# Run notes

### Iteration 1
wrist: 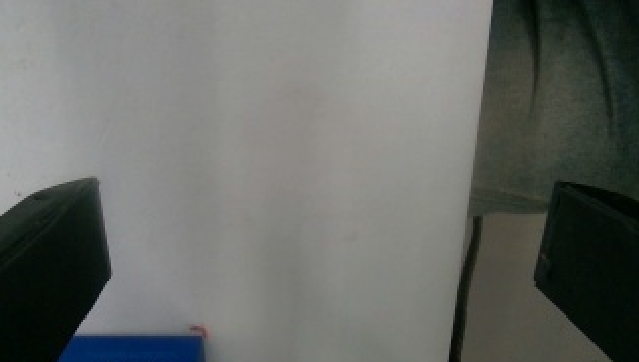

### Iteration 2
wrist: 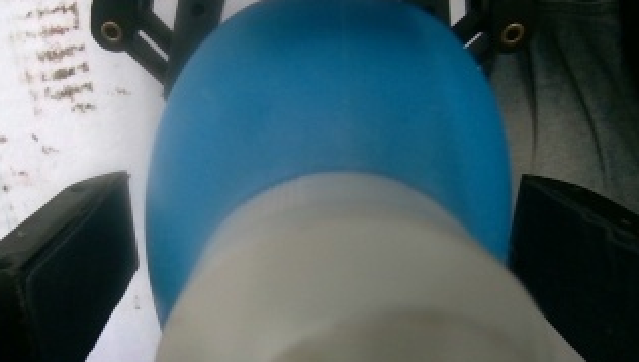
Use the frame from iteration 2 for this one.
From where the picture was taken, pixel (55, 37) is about 237 millimetres away.
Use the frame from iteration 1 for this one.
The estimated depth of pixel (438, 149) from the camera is 227 millimetres.
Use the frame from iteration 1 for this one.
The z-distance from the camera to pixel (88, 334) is 241 millimetres.
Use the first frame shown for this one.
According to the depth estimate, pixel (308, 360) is 260 millimetres from the camera.
